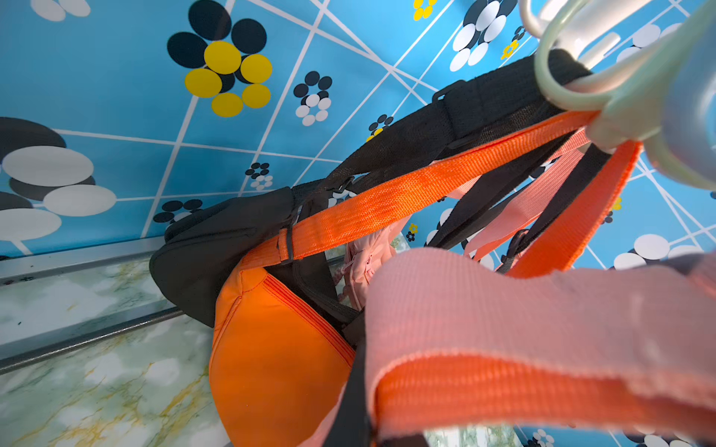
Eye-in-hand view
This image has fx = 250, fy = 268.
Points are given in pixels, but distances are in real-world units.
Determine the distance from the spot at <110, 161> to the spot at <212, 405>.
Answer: 12 inches
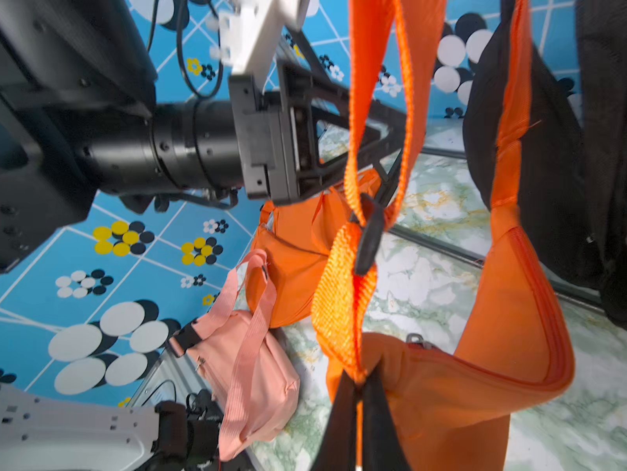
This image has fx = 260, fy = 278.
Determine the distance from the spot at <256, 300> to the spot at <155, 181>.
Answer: 18 inches
